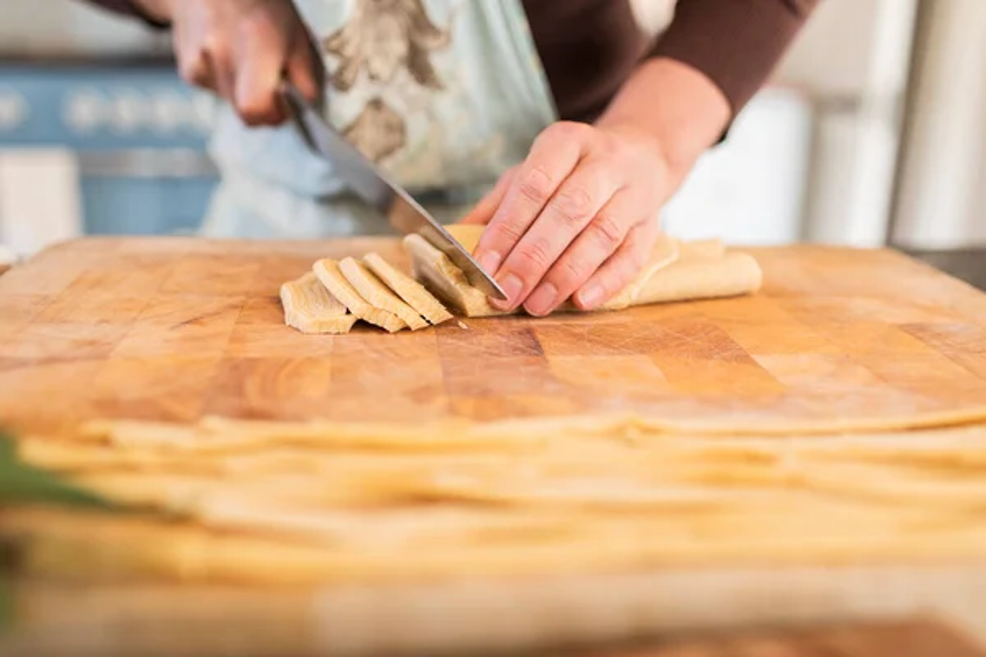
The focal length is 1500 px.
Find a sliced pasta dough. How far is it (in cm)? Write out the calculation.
Pixel: (355, 298)
Opposite edges: (314, 265), (396, 330)
Apparent span = √((396 - 314)² + (330 - 265)²) = 105 px
Real span ≈ 6.6 cm
Depth = focal length × real span / apparent span = 1500 × 6.6 / 105 = 94.3 cm
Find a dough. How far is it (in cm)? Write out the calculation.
Pixel: (641, 291)
Opposite edges: (414, 275), (760, 275)
Apparent span = 760 - 414 = 346 px
Real span ≈ 23.1 cm
Depth = focal length × real span / apparent span = 1500 × 23.1 / 346 = 100.1 cm
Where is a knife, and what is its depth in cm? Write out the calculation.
Pixel: (380, 189)
Opposite edges: (281, 94), (505, 298)
Apparent span = √((505 - 281)² + (298 - 94)²) = 303 px
Real span ≈ 21.5 cm
Depth = focal length × real span / apparent span = 1500 × 21.5 / 303 = 106.4 cm
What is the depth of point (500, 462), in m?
0.746
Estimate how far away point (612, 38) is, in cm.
116.4
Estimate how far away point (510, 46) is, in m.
1.131
